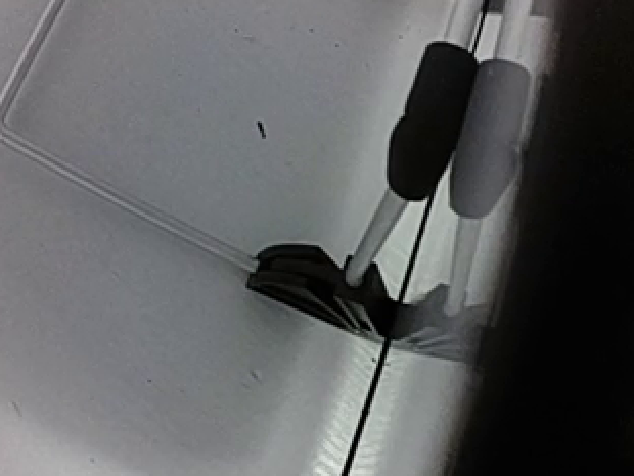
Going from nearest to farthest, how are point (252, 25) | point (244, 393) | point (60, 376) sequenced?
point (60, 376) → point (244, 393) → point (252, 25)

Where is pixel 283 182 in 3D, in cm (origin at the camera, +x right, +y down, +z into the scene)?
(-1.2, -1.9, 24.2)

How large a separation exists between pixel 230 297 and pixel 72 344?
0.175ft

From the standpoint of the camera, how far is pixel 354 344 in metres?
0.24

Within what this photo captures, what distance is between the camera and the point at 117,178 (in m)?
0.22

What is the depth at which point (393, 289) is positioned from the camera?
9.51 inches

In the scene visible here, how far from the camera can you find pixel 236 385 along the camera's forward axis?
0.723ft

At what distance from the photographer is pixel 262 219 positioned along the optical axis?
0.24 m

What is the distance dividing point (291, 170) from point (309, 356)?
65mm

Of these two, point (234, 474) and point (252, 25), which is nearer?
point (234, 474)

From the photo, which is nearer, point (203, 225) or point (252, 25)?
point (203, 225)

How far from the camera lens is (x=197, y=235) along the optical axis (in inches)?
8.90

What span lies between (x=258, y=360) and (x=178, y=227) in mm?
50

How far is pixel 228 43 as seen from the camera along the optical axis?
0.804 feet

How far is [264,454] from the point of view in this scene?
219mm

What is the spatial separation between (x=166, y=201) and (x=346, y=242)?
0.07m

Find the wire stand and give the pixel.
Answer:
(84,54)

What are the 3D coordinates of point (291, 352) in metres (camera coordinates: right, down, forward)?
(-0.009, 0.038, 0.230)
